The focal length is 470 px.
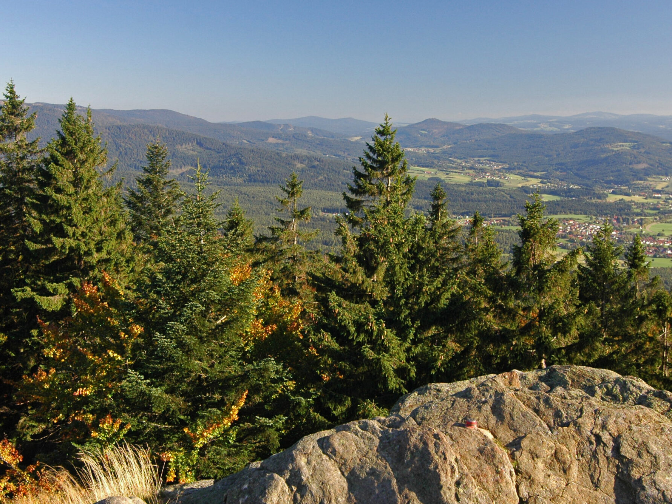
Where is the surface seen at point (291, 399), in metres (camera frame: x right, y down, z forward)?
(-1.29, 4.21, 13.37)

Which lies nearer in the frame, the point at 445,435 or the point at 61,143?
the point at 445,435

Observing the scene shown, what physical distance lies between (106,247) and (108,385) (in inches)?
328

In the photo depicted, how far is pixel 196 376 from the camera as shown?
40.5ft

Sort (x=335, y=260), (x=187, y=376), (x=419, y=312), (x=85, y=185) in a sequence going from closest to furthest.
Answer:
(x=187, y=376) → (x=419, y=312) → (x=85, y=185) → (x=335, y=260)

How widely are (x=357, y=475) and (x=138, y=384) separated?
6.90 metres

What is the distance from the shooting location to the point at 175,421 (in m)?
11.8

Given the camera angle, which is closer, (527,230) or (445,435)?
(445,435)

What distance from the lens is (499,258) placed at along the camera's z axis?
24575mm

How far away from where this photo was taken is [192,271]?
41.1 ft

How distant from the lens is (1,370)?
21.7 metres

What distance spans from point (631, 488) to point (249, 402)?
9.15 meters

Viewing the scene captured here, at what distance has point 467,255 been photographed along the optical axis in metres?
29.0

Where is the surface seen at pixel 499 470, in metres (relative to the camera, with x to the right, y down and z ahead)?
(2.10, 2.84, 6.36)

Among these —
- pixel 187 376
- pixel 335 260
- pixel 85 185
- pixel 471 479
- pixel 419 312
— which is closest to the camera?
pixel 471 479

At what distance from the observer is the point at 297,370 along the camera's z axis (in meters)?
15.2

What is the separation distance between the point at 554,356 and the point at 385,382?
560 centimetres

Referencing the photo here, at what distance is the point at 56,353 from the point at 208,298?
27.9ft

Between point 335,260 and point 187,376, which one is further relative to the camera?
point 335,260

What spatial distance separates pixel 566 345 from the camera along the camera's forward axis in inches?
621

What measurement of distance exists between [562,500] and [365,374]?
8006 mm

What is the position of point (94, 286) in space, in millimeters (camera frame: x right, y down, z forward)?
(-9608, 1399, 17875)

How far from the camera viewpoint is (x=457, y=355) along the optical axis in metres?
15.6
